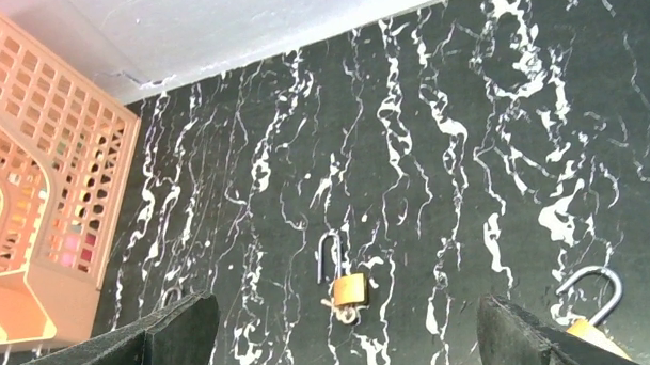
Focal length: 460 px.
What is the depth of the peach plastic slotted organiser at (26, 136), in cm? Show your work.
Actual size ≈ 35.3 cm
Edges: (27, 35), (27, 348)
Apparent size = 348 − 35 = 313 px
Depth = focal length × actual size / apparent size = 460 × 35.3 / 313 = 51.9 cm
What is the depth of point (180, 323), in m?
0.121
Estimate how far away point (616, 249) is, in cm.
35.1
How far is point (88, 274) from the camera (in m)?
0.542
